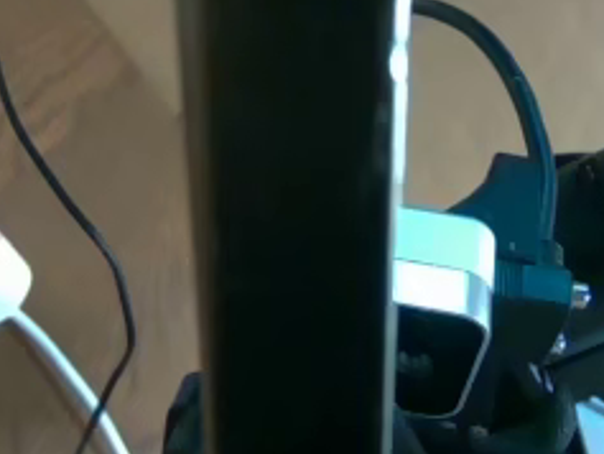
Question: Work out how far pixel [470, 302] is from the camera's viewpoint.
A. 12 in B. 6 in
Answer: B

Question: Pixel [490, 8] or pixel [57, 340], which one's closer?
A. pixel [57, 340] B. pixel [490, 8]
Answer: A

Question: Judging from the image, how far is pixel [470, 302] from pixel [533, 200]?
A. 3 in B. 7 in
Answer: A

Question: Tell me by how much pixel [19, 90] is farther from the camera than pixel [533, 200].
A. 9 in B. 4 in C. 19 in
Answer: C

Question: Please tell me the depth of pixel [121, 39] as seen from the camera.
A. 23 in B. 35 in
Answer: B

